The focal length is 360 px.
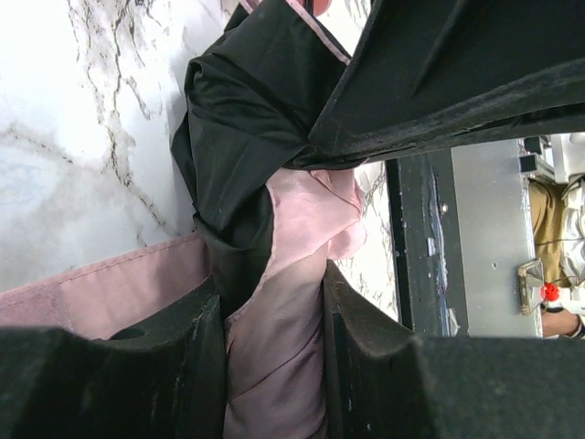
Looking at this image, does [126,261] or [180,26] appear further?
[180,26]

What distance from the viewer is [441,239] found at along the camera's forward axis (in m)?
0.34

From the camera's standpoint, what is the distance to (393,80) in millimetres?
92

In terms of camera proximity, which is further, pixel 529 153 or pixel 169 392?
pixel 529 153

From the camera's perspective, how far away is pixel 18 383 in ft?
0.11

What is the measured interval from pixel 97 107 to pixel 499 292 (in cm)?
51.5

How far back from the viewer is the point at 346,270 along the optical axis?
0.22 meters

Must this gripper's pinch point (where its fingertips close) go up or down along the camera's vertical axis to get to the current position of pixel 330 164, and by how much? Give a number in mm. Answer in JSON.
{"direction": "up", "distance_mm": 37}

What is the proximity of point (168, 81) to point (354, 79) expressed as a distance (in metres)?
0.08

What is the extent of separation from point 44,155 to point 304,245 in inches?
3.25

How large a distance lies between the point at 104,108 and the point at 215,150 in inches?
1.64

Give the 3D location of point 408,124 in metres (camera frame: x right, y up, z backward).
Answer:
(0.029, 0.025, -0.091)

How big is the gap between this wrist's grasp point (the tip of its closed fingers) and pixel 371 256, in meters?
0.11

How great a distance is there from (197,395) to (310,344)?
0.04 metres

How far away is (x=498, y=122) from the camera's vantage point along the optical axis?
3.69 inches

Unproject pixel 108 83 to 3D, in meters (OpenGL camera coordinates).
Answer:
(-0.064, 0.048, -0.122)

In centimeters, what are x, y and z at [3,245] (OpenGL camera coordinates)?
(-8.0, -0.6, -9.7)

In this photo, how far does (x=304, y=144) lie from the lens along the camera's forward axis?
10.8 cm

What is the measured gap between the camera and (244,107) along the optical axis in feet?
0.38

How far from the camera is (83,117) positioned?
11.5 cm

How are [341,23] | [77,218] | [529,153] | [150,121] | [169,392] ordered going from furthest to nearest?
[529,153] → [341,23] → [150,121] → [77,218] → [169,392]

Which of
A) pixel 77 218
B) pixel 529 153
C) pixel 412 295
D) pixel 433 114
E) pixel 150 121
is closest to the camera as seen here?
pixel 433 114

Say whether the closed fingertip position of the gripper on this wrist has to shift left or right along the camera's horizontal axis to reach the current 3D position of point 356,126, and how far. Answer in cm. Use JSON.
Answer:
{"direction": "right", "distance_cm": 2.3}

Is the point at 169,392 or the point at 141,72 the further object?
the point at 141,72

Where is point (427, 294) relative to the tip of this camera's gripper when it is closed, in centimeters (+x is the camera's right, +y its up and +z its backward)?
(12.1, -4.2, -15.8)

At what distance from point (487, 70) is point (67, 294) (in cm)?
12.8

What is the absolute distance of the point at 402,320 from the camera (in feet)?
0.90
